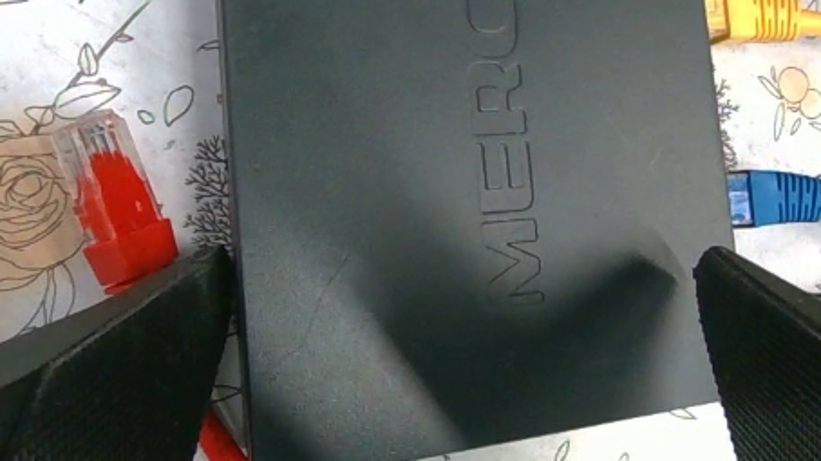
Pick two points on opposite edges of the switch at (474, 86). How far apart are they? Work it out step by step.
Actual size ≈ 9.8 cm
Endpoints: (229, 102), (711, 71)
Size in pixels = √((711 - 229)² + (102 - 71)²) = 483 px
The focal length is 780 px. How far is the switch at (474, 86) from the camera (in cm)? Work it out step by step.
Distance from the camera = focal length · actual size / size in pixels = 780 · 9.8 / 483 = 15.8 cm
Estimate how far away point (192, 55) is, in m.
0.16
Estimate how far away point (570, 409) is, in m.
0.15
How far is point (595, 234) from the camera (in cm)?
15.2
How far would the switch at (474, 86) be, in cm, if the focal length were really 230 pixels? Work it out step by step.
Distance from the camera = focal length · actual size / size in pixels = 230 · 9.8 / 483 = 4.7 cm
